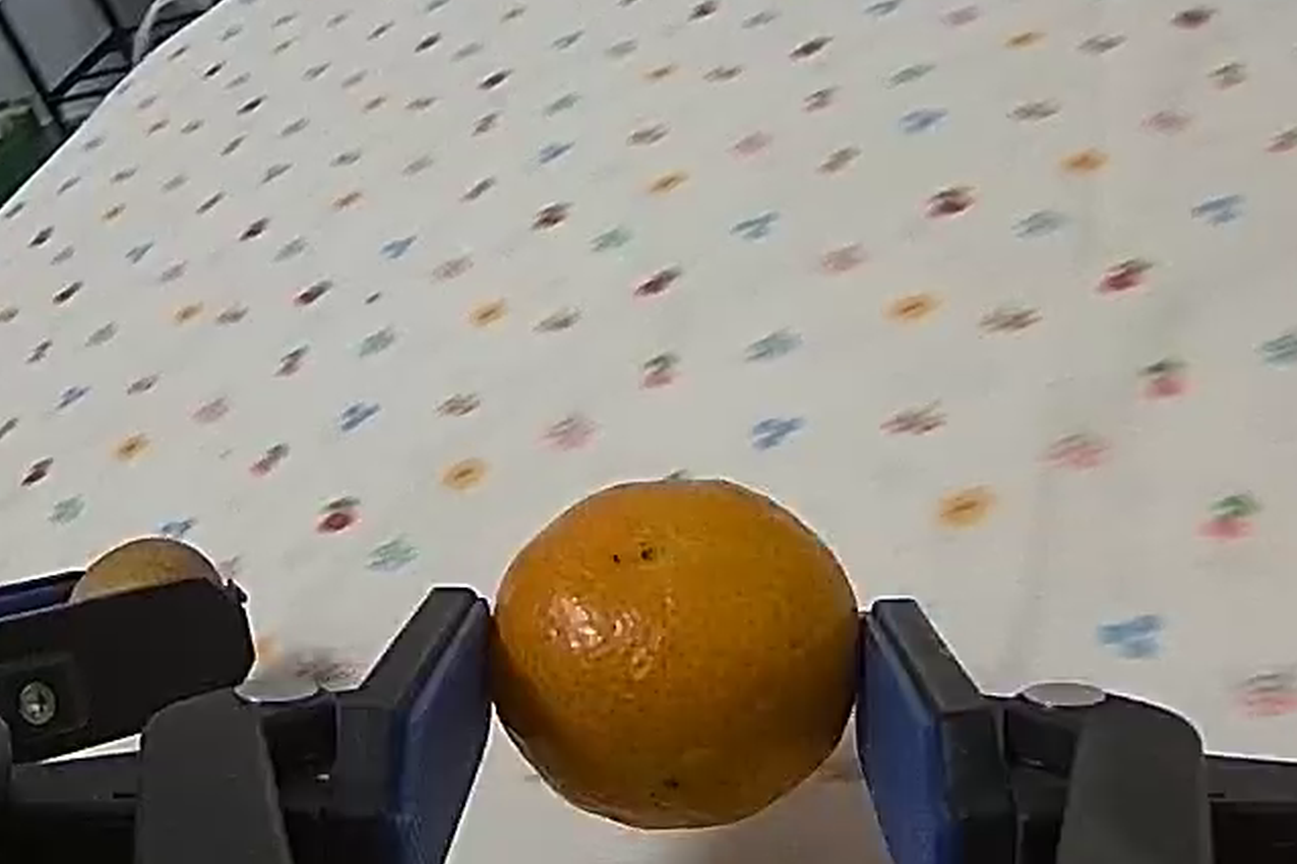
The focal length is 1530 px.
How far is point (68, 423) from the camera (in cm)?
31.8
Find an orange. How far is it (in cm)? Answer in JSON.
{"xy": [677, 649], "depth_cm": 12.6}
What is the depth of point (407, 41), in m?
0.43
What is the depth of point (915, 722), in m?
0.11
